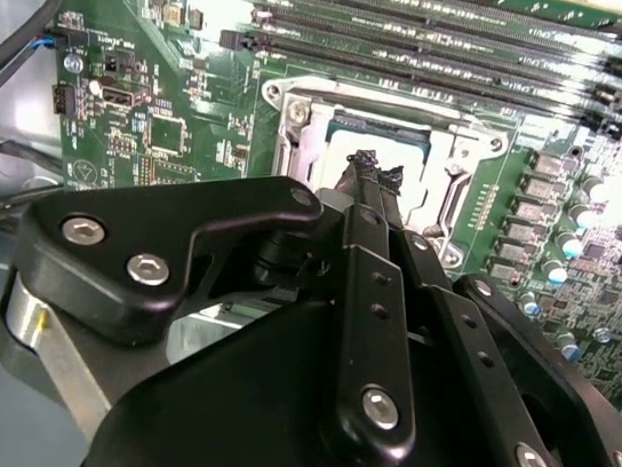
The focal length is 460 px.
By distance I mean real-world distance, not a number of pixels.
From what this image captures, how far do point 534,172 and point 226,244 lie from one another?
0.470 feet

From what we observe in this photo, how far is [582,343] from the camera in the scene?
0.22 m

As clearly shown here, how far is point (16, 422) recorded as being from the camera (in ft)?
0.59

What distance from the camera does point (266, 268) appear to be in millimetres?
107

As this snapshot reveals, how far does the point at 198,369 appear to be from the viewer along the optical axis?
66 millimetres

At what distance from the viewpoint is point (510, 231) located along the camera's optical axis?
0.19 m

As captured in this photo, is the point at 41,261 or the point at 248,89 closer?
the point at 41,261

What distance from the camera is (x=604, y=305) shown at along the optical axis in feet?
0.68

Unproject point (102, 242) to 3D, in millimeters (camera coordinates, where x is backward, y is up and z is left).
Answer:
(-74, -1, 33)

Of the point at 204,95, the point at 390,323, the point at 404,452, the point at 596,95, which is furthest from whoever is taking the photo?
the point at 204,95

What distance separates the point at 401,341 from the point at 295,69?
0.445 ft

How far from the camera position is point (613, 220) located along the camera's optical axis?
0.19 meters

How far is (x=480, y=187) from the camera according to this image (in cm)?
19.1

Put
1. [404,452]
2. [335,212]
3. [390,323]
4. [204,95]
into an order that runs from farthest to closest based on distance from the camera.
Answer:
[204,95]
[335,212]
[390,323]
[404,452]

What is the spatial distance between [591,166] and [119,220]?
0.18 metres

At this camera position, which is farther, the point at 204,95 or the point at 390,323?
the point at 204,95

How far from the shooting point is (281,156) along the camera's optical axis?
0.19 meters

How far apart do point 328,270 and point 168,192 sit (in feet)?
0.13

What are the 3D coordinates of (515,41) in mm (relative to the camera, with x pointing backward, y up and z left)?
(-160, 70, -75)

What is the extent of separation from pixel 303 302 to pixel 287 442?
0.03 meters

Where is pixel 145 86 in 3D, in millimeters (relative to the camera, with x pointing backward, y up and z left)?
(-195, 63, 71)

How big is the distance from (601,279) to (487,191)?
7.0cm

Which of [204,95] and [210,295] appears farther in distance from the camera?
[204,95]
